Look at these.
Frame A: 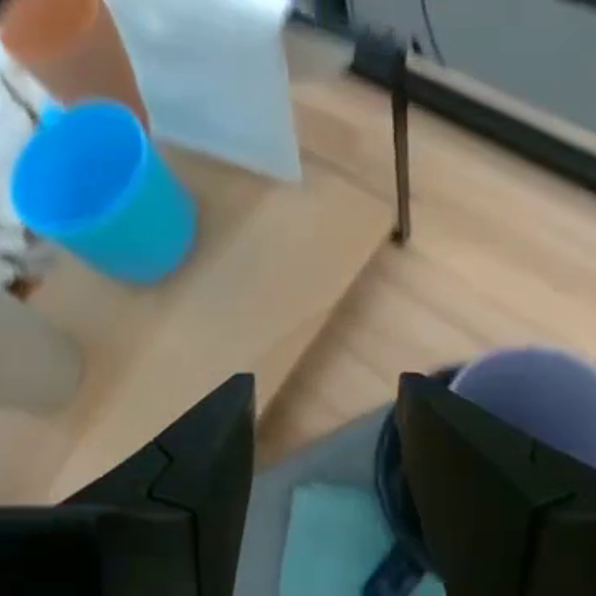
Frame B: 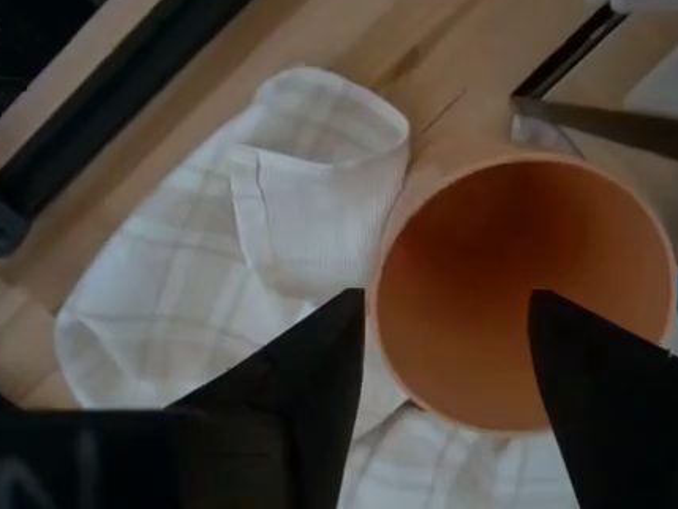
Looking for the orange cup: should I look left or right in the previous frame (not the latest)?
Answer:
left
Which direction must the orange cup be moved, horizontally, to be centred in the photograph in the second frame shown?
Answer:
left
